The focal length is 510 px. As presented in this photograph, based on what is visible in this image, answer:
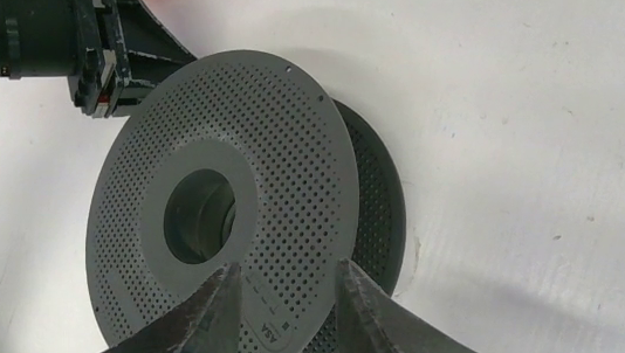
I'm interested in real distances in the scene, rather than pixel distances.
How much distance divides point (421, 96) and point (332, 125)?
10.3 cm

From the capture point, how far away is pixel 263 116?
24.4 centimetres

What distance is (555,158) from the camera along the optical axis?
258mm

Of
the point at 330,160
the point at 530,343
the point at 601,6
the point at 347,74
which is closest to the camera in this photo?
the point at 330,160

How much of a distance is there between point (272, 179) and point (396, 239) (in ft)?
0.295

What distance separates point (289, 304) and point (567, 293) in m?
0.133

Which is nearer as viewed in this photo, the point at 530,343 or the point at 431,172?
the point at 530,343

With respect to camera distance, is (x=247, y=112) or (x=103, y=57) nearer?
(x=247, y=112)

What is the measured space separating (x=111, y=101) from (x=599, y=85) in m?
0.287

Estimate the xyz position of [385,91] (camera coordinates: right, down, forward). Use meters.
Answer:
(0.045, -0.052, 0.318)

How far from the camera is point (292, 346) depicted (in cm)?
20.7

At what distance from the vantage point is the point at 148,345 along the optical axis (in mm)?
81

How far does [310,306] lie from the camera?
20.8cm

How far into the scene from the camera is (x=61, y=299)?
16.99 inches

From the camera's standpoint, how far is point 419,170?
293mm

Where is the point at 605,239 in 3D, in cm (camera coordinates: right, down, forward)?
(13.6, 2.9, 23.8)

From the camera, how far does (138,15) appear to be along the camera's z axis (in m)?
0.350

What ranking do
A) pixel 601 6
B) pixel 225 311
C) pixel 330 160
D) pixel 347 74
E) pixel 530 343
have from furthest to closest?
1. pixel 347 74
2. pixel 601 6
3. pixel 530 343
4. pixel 330 160
5. pixel 225 311

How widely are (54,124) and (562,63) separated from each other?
0.459 meters

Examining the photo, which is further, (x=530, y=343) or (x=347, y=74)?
(x=347, y=74)

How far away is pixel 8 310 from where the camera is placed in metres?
0.470

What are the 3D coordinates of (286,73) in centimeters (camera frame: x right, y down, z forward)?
(-1.3, -4.9, 24.4)

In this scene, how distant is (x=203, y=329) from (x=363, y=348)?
0.095 feet
